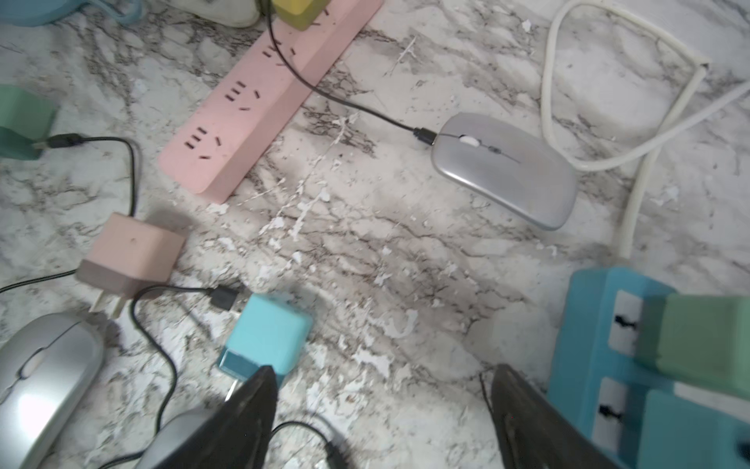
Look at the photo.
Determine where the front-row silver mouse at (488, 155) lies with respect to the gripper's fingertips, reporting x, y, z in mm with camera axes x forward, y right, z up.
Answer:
(94, 80, 103)
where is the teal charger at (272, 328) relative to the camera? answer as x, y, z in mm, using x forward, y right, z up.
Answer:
(158, -63, -53)
